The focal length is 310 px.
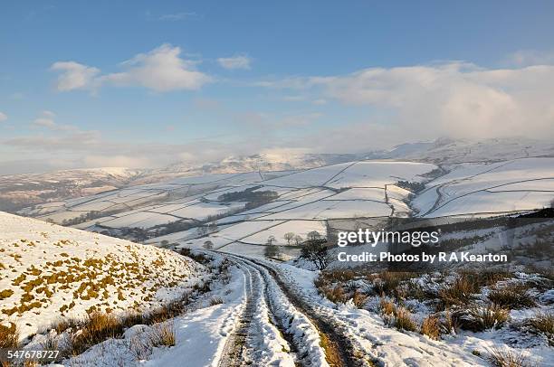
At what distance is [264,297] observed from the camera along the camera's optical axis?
57.1 feet

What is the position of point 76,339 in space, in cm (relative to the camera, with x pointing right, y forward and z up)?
(-677, 1056, -528)

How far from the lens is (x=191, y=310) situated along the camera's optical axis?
15.5 metres

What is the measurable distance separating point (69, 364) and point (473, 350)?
9966mm

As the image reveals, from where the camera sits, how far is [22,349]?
34.9 feet

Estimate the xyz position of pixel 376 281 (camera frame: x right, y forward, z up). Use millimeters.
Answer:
(5662, 17859, -5610)

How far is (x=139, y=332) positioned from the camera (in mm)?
10336

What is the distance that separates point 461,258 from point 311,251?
3154 centimetres

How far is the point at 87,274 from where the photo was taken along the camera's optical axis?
66.6 ft

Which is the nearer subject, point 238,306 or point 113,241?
point 238,306

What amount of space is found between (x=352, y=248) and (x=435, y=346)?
180ft

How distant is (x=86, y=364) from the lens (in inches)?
314

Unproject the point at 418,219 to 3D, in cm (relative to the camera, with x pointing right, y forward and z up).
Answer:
(2962, 6538, -748)

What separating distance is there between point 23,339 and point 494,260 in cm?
3493

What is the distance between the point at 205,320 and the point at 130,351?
316 cm

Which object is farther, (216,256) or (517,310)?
(216,256)

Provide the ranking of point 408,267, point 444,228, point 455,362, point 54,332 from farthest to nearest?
point 444,228
point 408,267
point 54,332
point 455,362

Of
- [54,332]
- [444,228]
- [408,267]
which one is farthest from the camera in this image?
[444,228]

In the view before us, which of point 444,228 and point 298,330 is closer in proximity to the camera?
point 298,330

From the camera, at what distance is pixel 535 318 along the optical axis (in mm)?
8500

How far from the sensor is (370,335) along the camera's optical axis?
8625 millimetres

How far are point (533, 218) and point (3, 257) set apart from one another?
49.0m

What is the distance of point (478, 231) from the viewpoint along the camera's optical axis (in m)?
44.9
